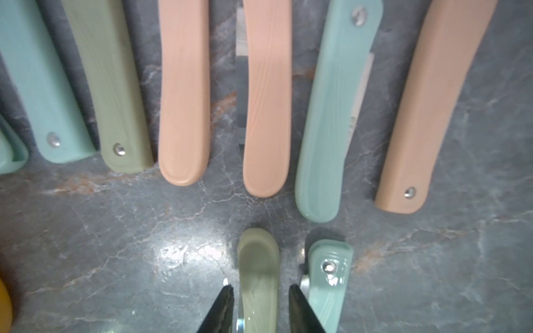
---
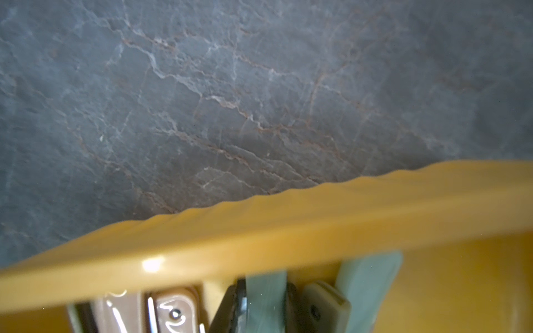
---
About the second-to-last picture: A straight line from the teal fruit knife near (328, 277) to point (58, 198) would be 15.4 cm long.
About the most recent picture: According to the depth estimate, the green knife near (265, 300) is 8.4 cm from the camera.
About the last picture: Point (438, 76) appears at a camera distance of 9.1 cm.
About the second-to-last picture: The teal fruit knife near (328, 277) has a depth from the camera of 10.1 cm.
